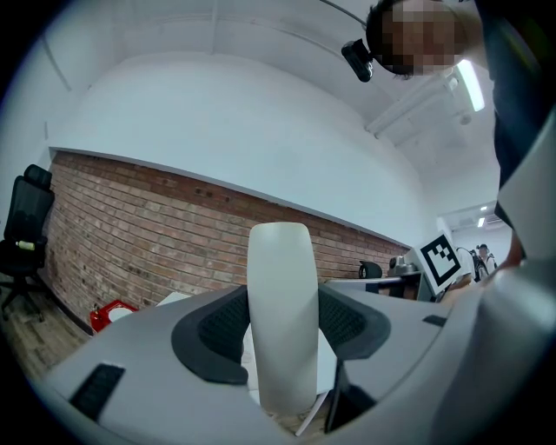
- Tell me how much more distant the spot at pixel [385, 149] is than the spot at pixel [282, 162]. Roughly is fine.
- 59 cm
- How far from the camera would you say the spot at pixel [324, 217] is? Roughly is fine.
- 91 cm
- In this picture, how far from the camera is the spot at pixel [208, 206]? Roughly is fine.
- 74 cm
- Which one is deeper in the image, the spot at pixel [224, 116] or the spot at pixel [390, 290]?
- The spot at pixel [224, 116]
- the depth at the spot at pixel [220, 278]? Roughly is fine.
- 70 cm
- Could you work out the distance between the spot at pixel [324, 217] and the spot at pixel [282, 162]? Roughly is fine.
- 48 cm
